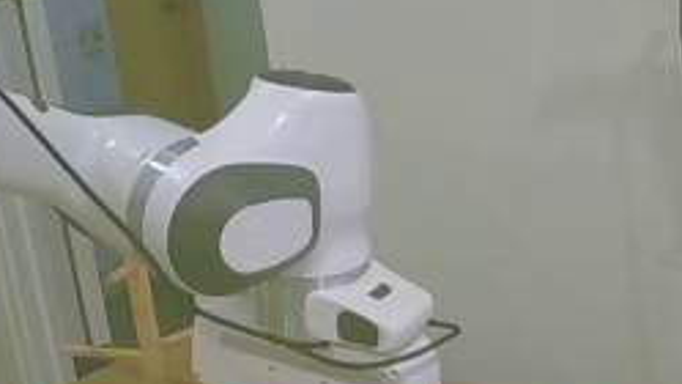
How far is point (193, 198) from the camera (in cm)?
63.8
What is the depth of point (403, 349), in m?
0.735
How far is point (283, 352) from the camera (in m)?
0.788
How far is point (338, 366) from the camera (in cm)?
76.5
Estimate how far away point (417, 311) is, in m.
0.740
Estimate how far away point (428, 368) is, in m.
0.745
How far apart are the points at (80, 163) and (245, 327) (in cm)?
17.8
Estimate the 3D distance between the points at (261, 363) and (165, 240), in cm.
18.9
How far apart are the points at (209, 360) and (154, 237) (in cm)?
20.2
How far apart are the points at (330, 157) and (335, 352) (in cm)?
14.0
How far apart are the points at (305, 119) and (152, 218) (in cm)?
11.6
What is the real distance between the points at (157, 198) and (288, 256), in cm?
9.0
